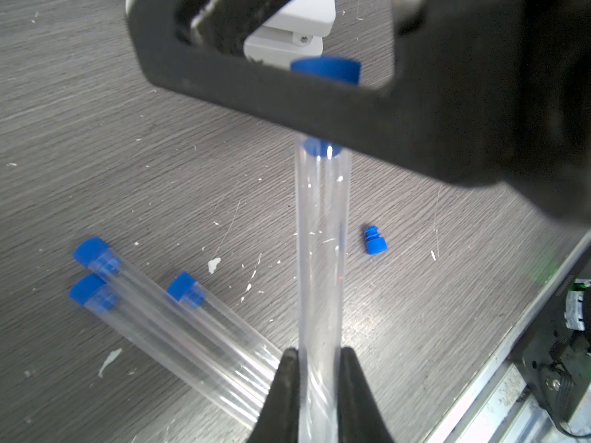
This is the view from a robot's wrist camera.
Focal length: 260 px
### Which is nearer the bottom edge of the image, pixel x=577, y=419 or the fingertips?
pixel x=577, y=419

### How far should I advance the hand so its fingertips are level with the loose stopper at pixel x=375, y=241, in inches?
4.5

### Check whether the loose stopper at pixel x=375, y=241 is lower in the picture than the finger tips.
no

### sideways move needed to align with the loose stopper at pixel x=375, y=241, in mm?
52 right

